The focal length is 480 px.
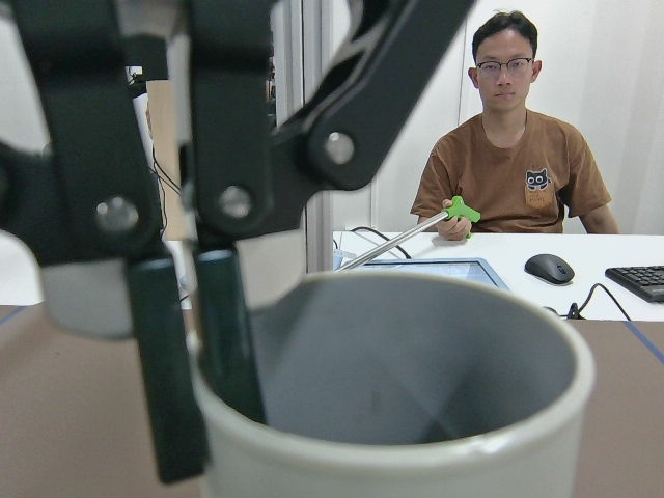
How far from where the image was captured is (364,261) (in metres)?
0.99

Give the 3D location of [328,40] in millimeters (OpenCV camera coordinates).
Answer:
(-5, -215, 499)

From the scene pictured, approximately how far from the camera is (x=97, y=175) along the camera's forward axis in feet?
0.23

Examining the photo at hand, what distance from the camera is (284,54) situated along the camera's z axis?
1.659ft

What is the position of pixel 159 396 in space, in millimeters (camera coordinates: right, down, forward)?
(-30, 26, 84)

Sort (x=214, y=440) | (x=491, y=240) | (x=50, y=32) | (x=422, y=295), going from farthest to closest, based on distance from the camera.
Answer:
(x=491, y=240)
(x=422, y=295)
(x=214, y=440)
(x=50, y=32)

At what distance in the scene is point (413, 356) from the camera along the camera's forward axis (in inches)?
5.73

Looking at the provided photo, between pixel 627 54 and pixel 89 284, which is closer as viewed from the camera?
pixel 89 284

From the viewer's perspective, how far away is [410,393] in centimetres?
14.8

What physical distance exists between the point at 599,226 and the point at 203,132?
5.336ft

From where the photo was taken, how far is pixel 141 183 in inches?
2.89

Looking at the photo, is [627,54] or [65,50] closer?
[65,50]

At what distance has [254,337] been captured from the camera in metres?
0.14

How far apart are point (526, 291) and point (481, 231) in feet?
1.91

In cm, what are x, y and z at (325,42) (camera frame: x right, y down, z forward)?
(-0.8, -21.4, 49.9)

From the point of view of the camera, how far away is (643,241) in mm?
1228

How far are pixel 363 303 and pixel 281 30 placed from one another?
0.43m

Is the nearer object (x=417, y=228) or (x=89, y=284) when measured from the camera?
(x=89, y=284)

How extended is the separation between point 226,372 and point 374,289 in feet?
0.22

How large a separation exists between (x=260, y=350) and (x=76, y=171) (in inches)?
3.11

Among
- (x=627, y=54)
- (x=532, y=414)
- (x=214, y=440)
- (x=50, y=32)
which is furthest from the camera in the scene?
(x=627, y=54)

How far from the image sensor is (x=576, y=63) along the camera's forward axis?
2.28 m
